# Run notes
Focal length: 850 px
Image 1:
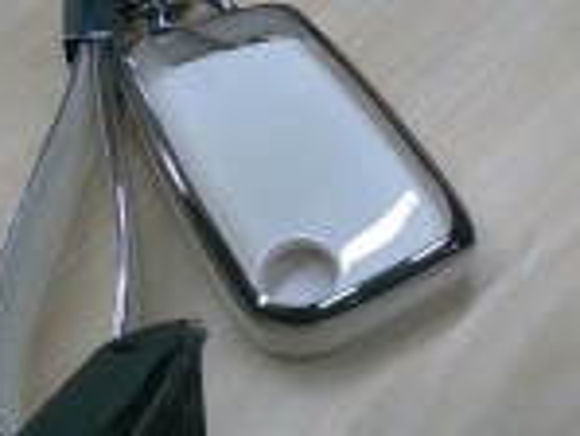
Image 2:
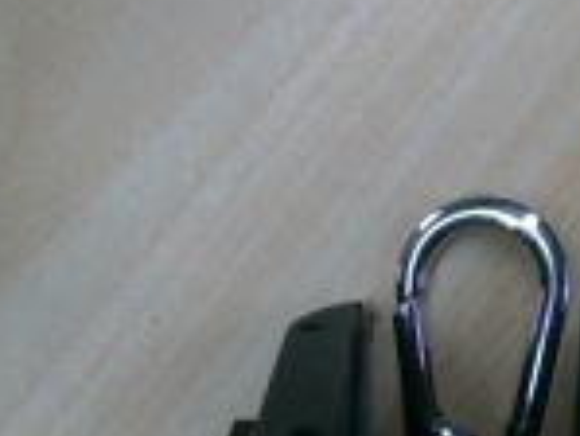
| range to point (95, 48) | 12.1 centimeters |
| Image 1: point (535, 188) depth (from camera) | 15.4 centimeters |
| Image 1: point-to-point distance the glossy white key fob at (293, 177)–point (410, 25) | 5.1 centimeters |
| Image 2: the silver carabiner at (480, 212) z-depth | 10.9 centimeters |
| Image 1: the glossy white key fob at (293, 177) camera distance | 14.5 centimeters |
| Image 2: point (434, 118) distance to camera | 11.3 centimeters |
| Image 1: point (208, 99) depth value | 15.5 centimeters |
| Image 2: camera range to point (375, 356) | 11.2 centimeters |
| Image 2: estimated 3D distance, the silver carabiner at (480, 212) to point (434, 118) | 1.4 centimeters |
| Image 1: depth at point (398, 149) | 14.7 centimeters |
